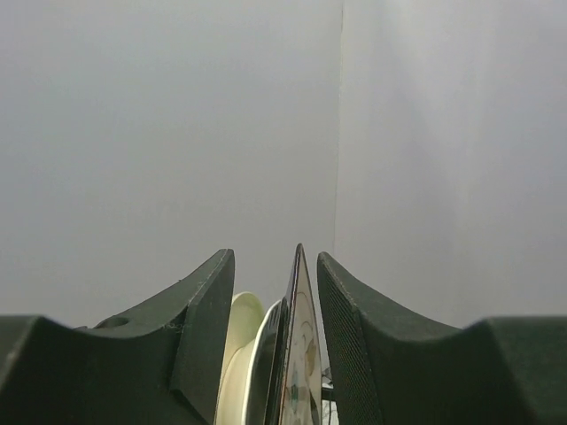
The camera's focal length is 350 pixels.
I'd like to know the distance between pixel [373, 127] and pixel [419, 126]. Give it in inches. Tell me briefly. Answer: The direct distance between pixel [373, 127] and pixel [419, 126] works out to 3.5 inches.
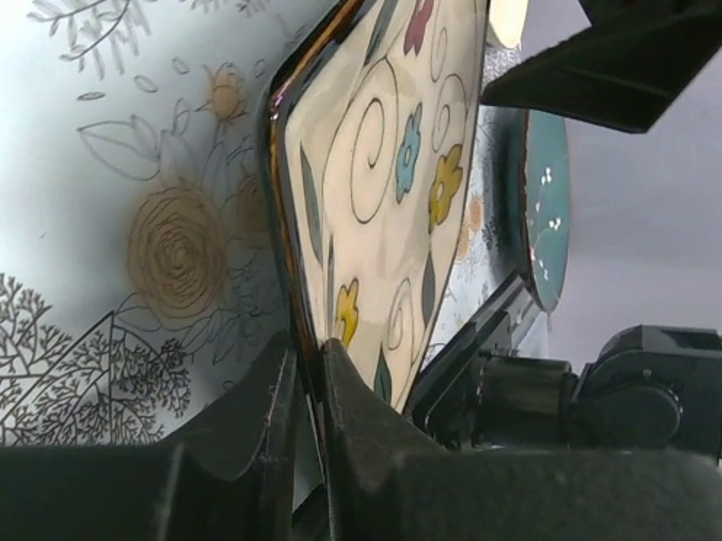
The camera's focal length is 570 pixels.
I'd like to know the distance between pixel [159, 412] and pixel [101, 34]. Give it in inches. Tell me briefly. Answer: The direct distance between pixel [159, 412] and pixel [101, 34] works out to 3.9 inches.
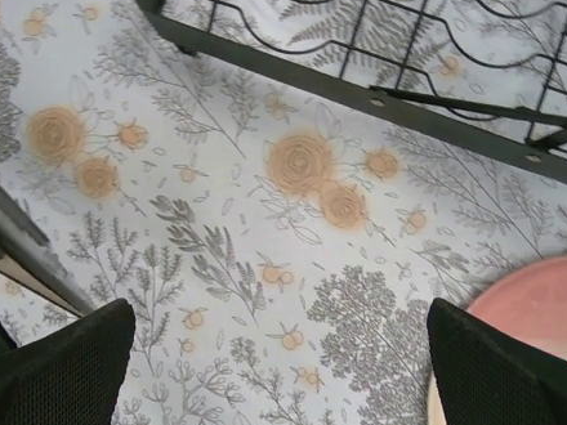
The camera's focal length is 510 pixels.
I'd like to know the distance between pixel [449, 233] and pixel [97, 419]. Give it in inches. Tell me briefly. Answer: The direct distance between pixel [449, 233] and pixel [97, 419] works out to 11.0 inches.
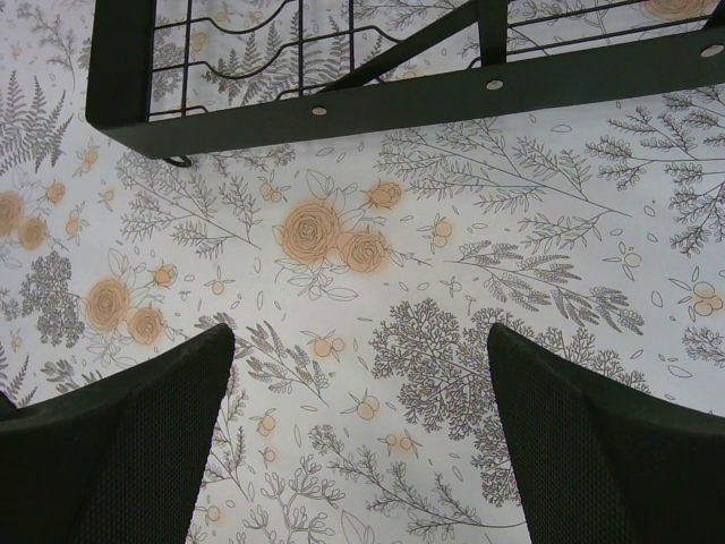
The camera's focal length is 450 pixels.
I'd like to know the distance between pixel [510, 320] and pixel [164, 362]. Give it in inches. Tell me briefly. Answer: The direct distance between pixel [510, 320] and pixel [164, 362] works out to 7.9 inches.
